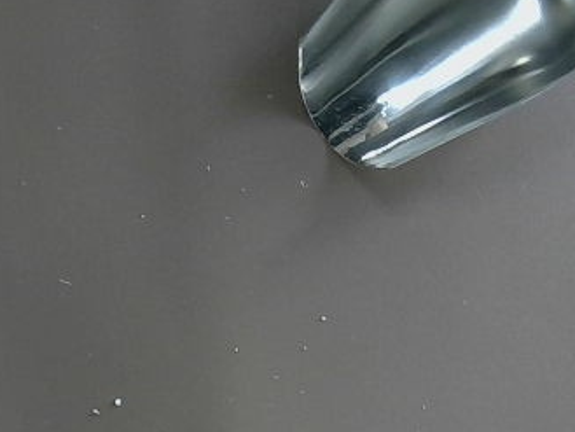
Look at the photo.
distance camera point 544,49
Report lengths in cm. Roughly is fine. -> 35 cm
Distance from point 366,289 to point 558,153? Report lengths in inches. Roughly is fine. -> 4 in
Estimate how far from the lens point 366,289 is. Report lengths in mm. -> 371 mm
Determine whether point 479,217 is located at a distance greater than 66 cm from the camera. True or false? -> false
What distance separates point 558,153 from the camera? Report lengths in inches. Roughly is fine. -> 15 in
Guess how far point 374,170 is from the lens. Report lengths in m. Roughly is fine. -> 0.38 m
